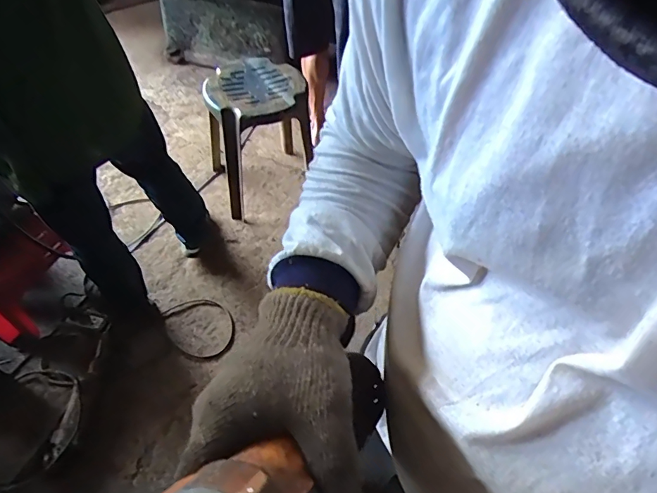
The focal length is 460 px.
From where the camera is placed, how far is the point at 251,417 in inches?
9.94

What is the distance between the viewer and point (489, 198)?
223 millimetres

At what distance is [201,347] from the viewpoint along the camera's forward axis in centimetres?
134.4

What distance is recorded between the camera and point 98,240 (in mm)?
1111

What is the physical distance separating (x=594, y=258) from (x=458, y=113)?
93mm

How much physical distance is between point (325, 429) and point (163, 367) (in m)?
1.18

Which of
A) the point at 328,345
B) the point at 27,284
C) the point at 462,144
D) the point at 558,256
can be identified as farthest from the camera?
the point at 27,284

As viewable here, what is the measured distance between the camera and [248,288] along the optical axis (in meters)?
1.48

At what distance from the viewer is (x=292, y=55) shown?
1.48 metres

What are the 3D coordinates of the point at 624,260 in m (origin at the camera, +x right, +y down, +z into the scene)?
(0.123, 0.006, 0.189)

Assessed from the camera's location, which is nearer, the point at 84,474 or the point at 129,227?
the point at 84,474

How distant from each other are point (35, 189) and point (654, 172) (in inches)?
37.98

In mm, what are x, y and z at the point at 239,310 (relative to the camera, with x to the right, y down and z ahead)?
(-278, 198, 1426)

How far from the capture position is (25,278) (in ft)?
4.14

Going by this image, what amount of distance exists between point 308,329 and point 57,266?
1355 millimetres

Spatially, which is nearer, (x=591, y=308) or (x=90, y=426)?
(x=591, y=308)

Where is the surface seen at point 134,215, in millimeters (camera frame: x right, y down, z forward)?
(-682, -108, 1615)

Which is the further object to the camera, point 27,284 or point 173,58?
point 173,58

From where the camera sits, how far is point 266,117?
1362 millimetres

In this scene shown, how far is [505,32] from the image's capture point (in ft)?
0.65

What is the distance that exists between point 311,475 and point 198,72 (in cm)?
228.7

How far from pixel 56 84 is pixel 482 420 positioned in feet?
2.66

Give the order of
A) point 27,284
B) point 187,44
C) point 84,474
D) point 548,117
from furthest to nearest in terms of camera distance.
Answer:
point 187,44 → point 27,284 → point 84,474 → point 548,117
